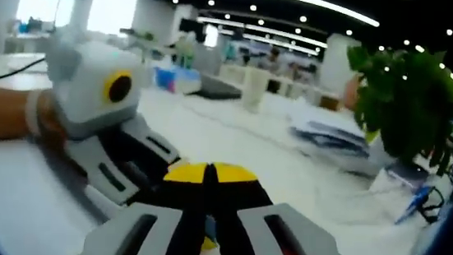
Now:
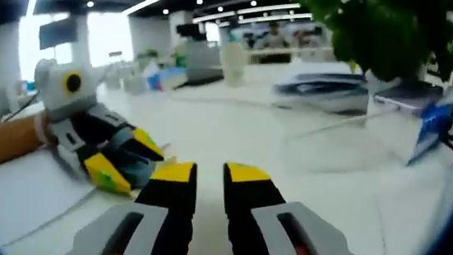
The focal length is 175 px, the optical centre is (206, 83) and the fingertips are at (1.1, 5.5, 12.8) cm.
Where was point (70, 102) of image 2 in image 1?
[104, 113]
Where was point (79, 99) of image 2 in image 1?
[118, 110]
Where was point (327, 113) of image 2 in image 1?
[343, 171]
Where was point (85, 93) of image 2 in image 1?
[128, 103]
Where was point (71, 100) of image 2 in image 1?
[106, 111]
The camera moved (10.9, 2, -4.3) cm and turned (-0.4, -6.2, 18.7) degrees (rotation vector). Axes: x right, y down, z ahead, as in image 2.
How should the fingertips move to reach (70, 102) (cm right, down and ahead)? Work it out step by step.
Same point in image 1: (104, 113)
Lens distortion: too large to triangulate
Depth ~ 16.1 cm
Right of the camera ~ -16.3 cm
Down from the camera ~ 2.2 cm
Offset = (right, down, depth) - fingertips = (-16.3, 2.2, 16.1) - (1.1, 5.5, 12.8) = (-17.4, -3.3, 3.3) cm
Would closing now pinch that exact spot? no
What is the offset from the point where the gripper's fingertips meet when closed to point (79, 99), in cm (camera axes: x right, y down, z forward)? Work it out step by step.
Same point in image 1: (118, 110)
Lens distortion: too large to triangulate
Depth ~ 17.3 cm
Right of the camera ~ -15.7 cm
Down from the camera ~ 1.9 cm
Offset = (right, down, depth) - fingertips = (-15.7, 1.9, 17.3) - (1.1, 5.5, 12.8) = (-16.8, -3.6, 4.5) cm
Would closing now pinch that exact spot? no
